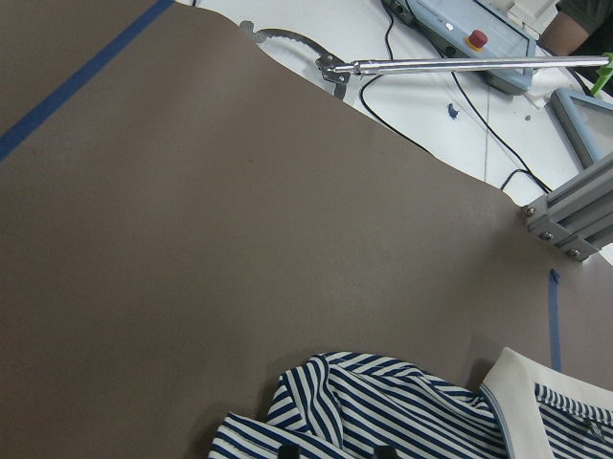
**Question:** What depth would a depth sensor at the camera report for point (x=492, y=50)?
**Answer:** Close to 0.762 meters.

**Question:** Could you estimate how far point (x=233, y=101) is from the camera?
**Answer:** Close to 0.336 meters.

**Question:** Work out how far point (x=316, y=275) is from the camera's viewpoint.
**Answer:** 0.290 meters from the camera.

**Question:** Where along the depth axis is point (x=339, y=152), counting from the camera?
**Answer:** Point (x=339, y=152) sits about 0.358 meters away.

